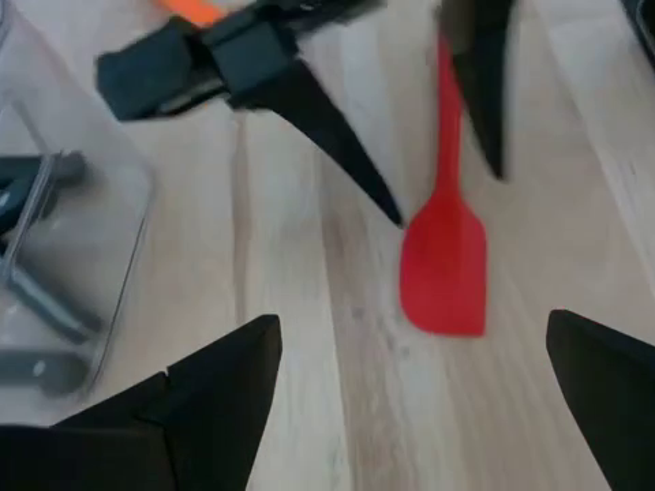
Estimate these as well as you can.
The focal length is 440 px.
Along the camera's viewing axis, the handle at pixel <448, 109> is 22.4 centimeters out.
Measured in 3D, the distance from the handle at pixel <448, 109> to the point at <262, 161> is 10.2 centimeters.
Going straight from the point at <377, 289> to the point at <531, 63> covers 14.9 centimeters.
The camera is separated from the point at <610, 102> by 20.8 centimeters.
